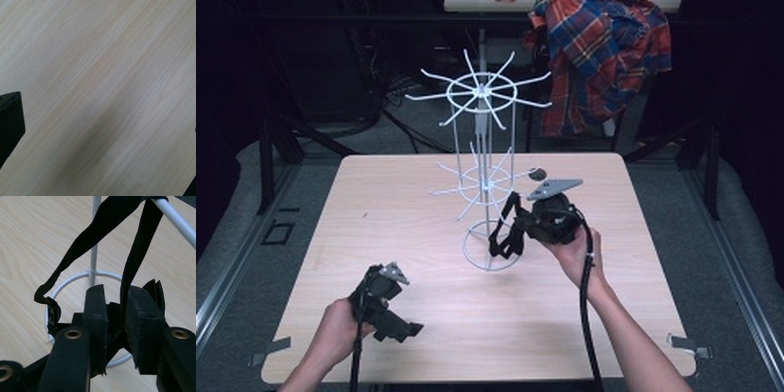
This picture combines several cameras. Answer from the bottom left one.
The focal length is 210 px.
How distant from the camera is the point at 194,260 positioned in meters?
0.335

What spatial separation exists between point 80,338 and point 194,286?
0.283m

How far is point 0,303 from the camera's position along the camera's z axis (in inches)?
10.88

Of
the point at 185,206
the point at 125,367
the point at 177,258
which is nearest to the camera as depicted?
the point at 125,367

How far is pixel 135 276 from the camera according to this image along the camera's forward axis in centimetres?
31.1

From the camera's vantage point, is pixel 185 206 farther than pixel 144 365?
Yes

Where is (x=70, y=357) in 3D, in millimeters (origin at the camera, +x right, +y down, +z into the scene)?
(-8, 19, 61)

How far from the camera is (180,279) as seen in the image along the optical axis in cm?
31.3

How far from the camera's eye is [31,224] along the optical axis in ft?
1.188

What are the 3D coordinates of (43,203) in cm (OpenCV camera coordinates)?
(-10.5, -17.7, 39.5)

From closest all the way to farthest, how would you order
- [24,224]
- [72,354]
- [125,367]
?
1. [72,354]
2. [125,367]
3. [24,224]

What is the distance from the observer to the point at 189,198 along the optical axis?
1.537 m

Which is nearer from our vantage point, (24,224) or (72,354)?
(72,354)

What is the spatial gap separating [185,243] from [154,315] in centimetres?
32.1

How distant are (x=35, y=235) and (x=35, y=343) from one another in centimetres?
18.9

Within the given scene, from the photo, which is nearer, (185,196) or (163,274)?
(163,274)

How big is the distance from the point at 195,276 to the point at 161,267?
2.11 inches

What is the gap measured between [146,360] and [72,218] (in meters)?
0.344

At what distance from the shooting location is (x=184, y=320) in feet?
0.912

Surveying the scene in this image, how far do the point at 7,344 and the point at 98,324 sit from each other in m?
0.209

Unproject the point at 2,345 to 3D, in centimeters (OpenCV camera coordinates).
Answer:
(-11.6, 6.2, 24.7)

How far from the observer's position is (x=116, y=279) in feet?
1.004

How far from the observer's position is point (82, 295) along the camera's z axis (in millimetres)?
289
